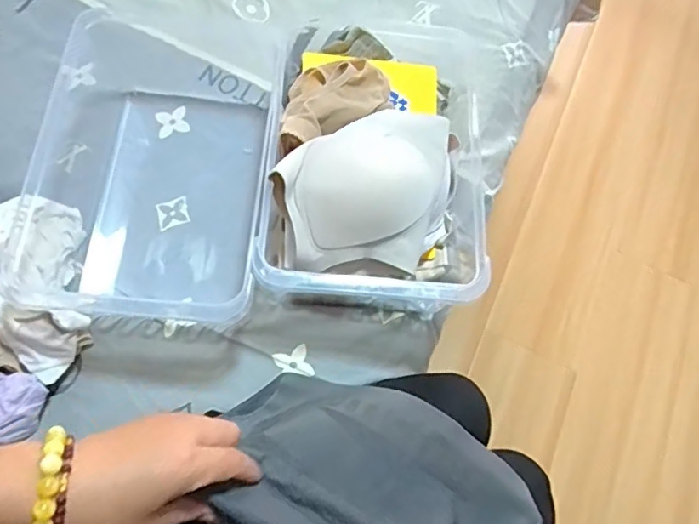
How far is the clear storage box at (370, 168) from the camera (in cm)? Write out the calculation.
Edges: (366, 22), (366, 306)
Physical size ≈ 31.6 cm
Size in the image = 306 − 22 = 284 px
Focal length ≈ 560 px
Distance = focal length × physical size ÷ size in the image = 560 × 31.6 ÷ 284 = 62.3 cm
